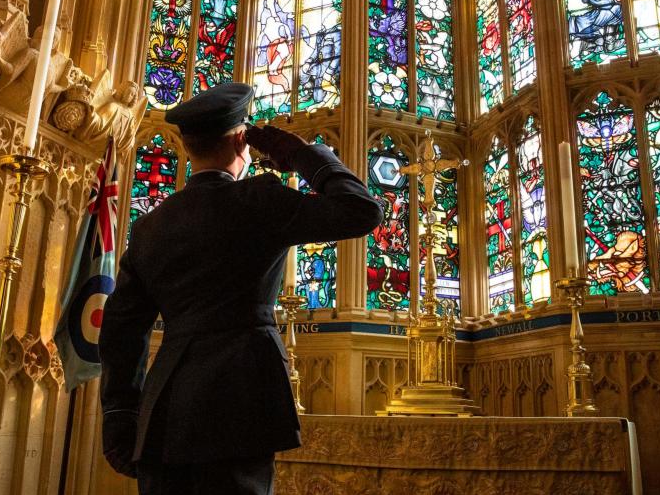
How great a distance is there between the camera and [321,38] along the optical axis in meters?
9.35

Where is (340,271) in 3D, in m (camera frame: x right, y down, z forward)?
(0.13, 0.30, 7.92)

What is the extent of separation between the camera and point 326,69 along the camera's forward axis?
919 cm

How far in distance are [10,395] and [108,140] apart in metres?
2.22

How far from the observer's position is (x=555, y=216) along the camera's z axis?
285 inches

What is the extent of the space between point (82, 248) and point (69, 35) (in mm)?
2265

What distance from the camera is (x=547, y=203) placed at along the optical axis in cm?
735

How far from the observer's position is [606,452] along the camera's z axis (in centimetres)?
322

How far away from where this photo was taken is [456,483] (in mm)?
3470

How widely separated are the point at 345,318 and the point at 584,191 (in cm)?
318

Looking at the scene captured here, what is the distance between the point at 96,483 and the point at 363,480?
3508 mm

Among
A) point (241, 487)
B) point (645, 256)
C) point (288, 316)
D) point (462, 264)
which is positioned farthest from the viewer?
point (462, 264)

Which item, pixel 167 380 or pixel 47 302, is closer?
pixel 167 380

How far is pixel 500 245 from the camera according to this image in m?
8.29

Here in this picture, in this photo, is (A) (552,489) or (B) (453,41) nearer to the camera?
(A) (552,489)

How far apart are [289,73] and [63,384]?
5753 mm

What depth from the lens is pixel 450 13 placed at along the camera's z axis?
9.83 metres

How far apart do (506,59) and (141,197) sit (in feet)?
17.2

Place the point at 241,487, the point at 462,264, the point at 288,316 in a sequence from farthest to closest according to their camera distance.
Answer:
the point at 462,264
the point at 288,316
the point at 241,487

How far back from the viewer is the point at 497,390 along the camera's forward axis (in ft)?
24.6

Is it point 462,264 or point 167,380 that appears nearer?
point 167,380

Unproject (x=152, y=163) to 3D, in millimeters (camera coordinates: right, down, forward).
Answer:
(-2413, -1140, 8867)

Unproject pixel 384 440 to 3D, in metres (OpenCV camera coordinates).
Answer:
(0.31, 1.11, 3.65)
